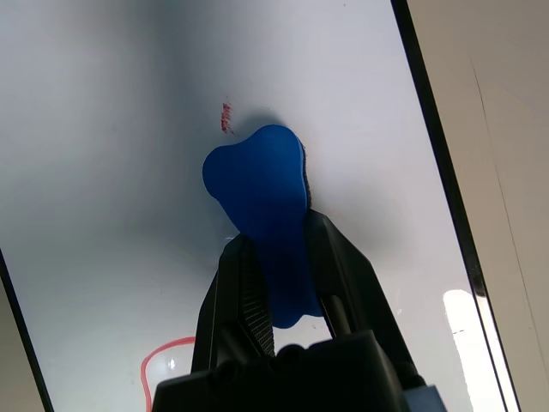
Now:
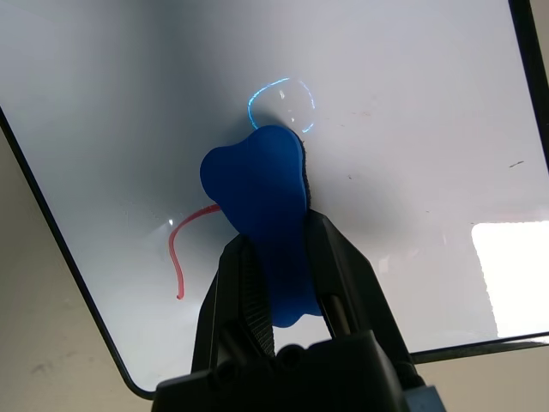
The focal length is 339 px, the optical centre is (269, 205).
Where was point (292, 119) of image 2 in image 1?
moved
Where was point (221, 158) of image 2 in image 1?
moved
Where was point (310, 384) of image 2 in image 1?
on the gripper
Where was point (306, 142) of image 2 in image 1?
moved
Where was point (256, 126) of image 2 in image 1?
moved
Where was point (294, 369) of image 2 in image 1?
on the gripper
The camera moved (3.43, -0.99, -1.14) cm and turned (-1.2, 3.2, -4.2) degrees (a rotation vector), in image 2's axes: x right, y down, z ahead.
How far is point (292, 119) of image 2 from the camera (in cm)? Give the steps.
Same point in image 1: it moved, so can't triangulate
Estimated depth ≈ 14.4 cm
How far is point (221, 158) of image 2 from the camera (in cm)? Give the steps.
Same point in image 1: it moved, so can't triangulate
Estimated depth ≈ 13.3 cm
